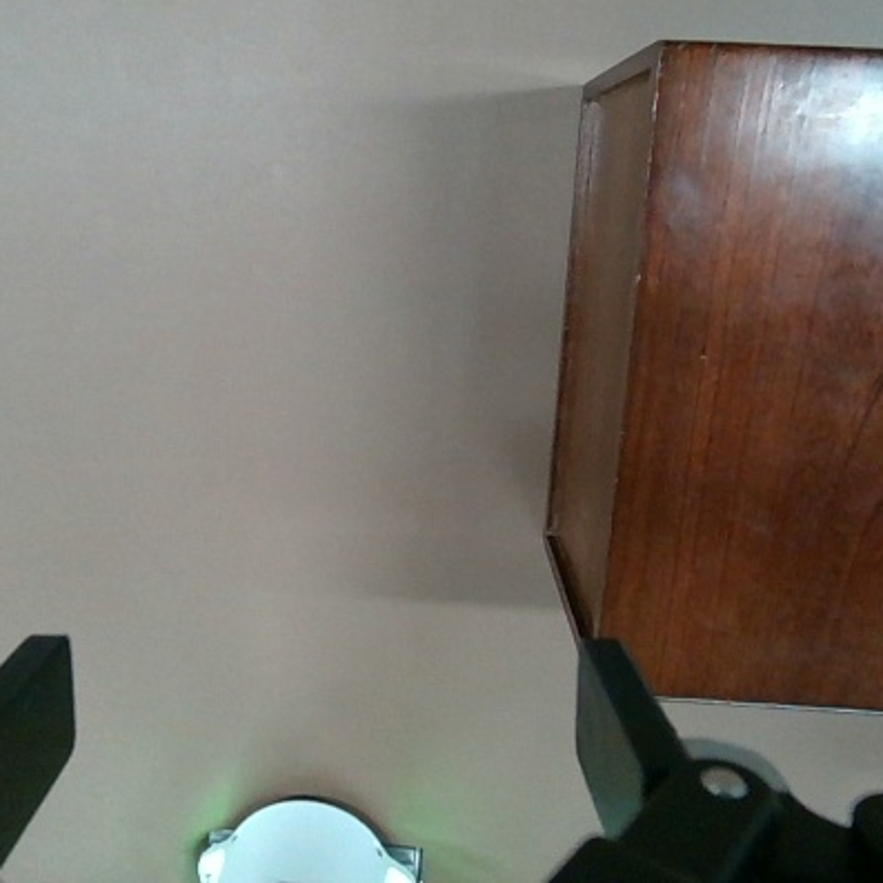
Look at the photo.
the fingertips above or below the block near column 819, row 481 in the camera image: below
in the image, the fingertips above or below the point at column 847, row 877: above
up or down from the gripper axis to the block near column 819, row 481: down
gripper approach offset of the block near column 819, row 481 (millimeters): 275
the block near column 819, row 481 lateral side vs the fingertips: right
